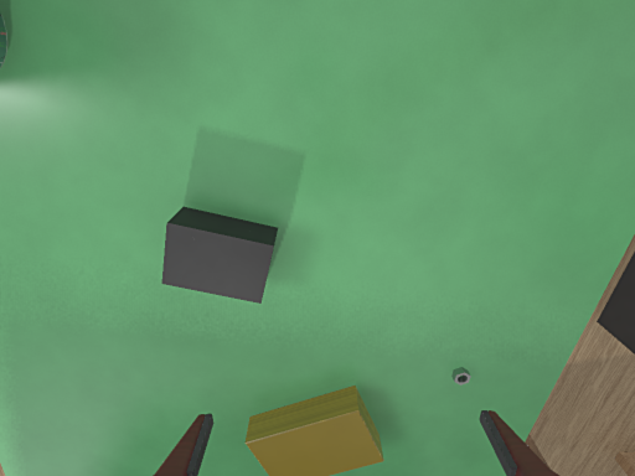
The photo places the block at (217, 254) at a depth of 0.226 m.
The depth of the spot at (194, 159) is 0.231 m.
The nut at (463, 374) has a depth from the camera of 0.303 m.
Of the spot at (586, 129) and the box at (315, 436), the more distant from the viewpoint is the box at (315, 436).
The spot at (86, 466) appears at a camera distance of 0.358 m.
Of the pair the spot at (593, 222) and the spot at (275, 65), the one farther out is the spot at (593, 222).
